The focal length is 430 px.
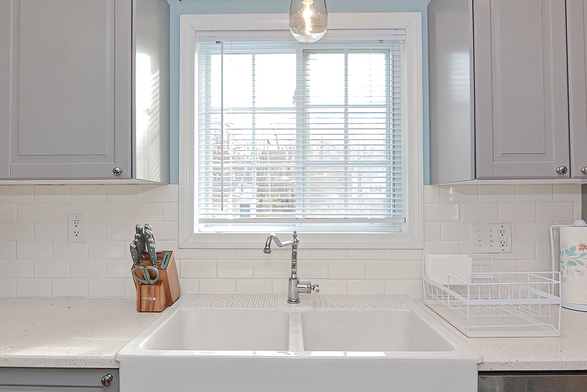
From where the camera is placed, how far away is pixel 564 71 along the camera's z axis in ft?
4.87

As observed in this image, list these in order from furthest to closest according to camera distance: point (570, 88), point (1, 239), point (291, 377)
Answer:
1. point (1, 239)
2. point (570, 88)
3. point (291, 377)

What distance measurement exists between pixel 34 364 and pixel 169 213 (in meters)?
0.81

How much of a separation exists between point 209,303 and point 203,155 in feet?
2.14

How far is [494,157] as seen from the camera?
1.48 m

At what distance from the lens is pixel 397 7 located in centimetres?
188

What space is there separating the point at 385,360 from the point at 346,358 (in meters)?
0.10

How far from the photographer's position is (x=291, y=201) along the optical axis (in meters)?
1.91

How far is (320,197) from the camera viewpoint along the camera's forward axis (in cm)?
191

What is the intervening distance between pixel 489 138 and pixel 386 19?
2.41 ft

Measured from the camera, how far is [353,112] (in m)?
1.91

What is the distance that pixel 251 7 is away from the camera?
1.86 m

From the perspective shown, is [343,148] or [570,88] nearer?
[570,88]

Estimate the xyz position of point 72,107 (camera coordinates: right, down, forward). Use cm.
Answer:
(-78, -31, 148)

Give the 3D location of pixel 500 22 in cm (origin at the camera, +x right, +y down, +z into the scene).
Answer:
(71, -60, 149)

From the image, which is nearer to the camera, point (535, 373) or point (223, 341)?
point (535, 373)

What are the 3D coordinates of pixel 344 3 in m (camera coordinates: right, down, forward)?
(0.22, -0.84, 1.87)

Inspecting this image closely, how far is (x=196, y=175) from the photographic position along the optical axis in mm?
1856

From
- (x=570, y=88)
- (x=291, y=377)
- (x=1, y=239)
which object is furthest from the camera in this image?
(x=1, y=239)

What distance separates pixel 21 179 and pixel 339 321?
1267mm

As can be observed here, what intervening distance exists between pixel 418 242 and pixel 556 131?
66 cm

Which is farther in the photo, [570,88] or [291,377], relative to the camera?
[570,88]

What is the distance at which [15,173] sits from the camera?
148 cm
